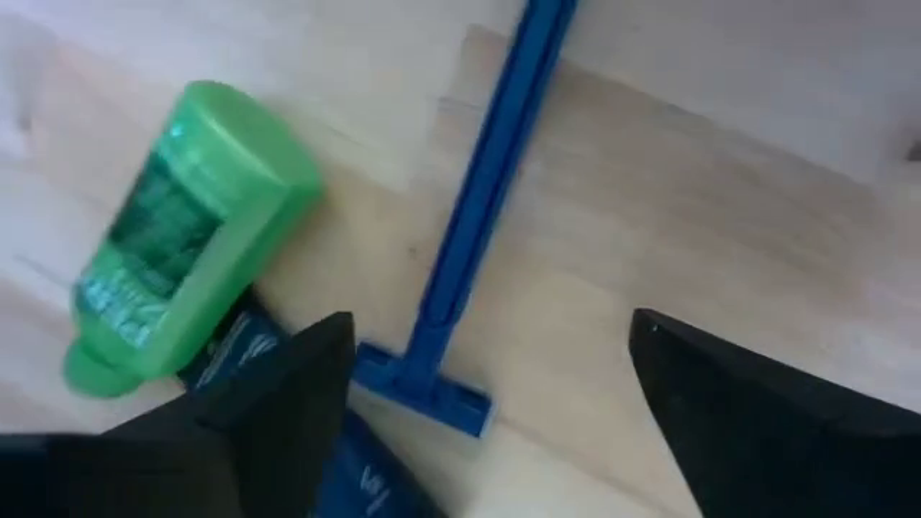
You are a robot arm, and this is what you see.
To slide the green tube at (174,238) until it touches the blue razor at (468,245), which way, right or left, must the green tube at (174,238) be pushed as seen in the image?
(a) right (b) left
a
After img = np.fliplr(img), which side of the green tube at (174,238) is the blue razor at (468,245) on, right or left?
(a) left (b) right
a
